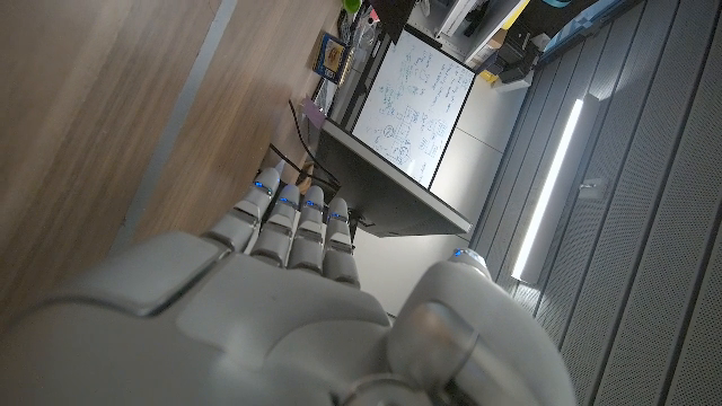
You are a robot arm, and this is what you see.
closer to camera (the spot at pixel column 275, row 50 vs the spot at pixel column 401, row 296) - the spot at pixel column 275, row 50
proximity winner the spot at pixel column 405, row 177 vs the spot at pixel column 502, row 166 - the spot at pixel column 405, row 177
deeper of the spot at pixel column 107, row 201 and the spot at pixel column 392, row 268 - the spot at pixel column 392, row 268
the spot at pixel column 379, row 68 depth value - 2.05 metres
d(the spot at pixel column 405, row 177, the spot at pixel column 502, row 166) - 2.36 metres
